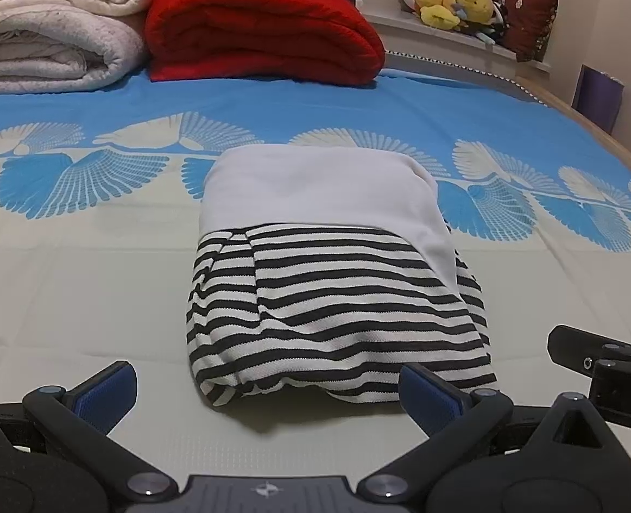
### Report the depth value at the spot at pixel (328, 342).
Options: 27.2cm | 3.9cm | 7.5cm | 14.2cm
27.2cm

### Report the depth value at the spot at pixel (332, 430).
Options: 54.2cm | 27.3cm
27.3cm

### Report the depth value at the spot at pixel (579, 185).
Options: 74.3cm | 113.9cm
74.3cm

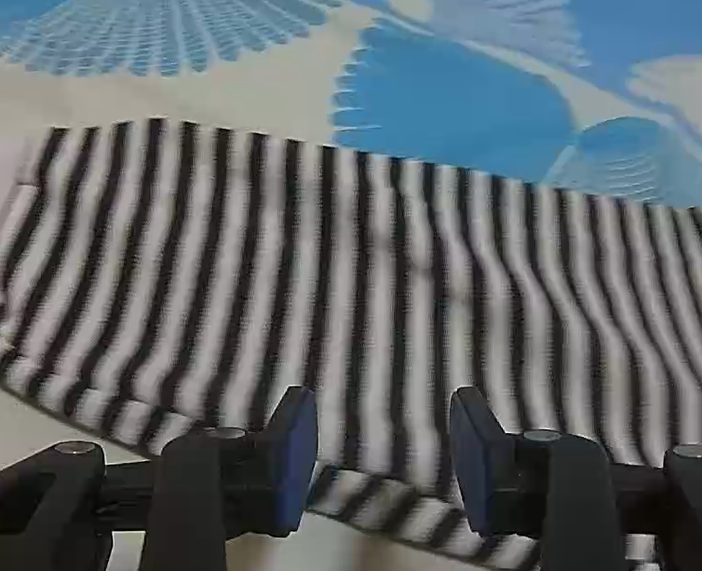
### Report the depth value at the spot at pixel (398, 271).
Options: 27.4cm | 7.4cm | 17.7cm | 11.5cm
27.4cm

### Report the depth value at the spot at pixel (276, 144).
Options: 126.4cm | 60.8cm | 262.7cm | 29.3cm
29.3cm

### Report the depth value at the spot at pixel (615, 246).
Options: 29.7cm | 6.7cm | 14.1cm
29.7cm

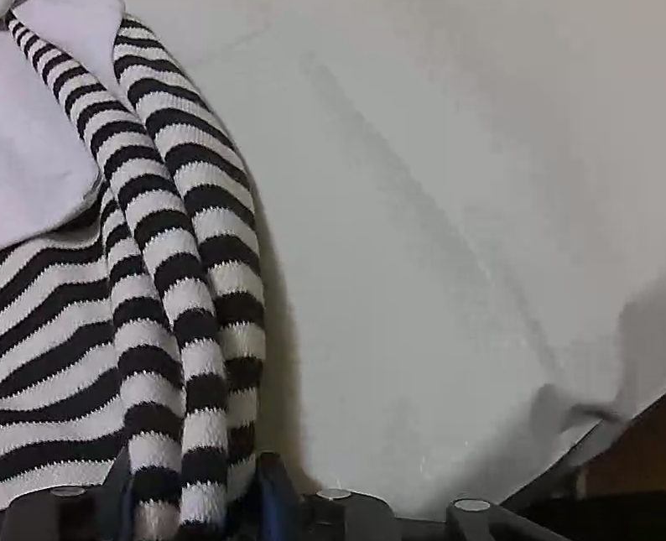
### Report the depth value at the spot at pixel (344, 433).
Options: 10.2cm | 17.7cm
17.7cm

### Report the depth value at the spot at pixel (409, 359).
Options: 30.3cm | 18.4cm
18.4cm

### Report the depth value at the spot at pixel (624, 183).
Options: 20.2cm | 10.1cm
20.2cm

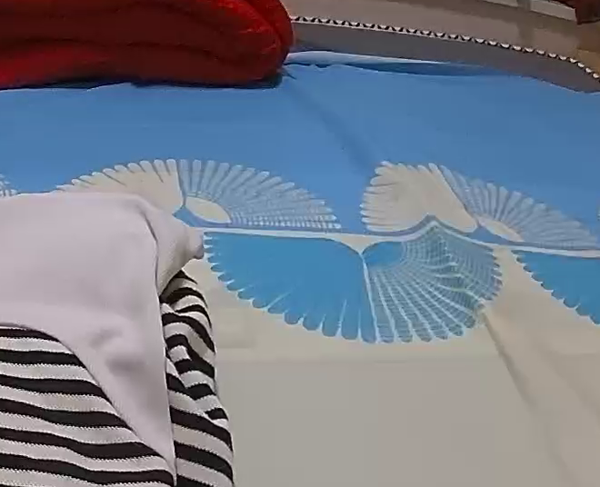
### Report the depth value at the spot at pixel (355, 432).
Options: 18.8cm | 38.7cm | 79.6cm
38.7cm

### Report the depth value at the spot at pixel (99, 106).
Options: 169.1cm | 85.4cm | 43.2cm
85.4cm

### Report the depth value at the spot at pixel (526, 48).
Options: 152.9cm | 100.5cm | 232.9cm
152.9cm

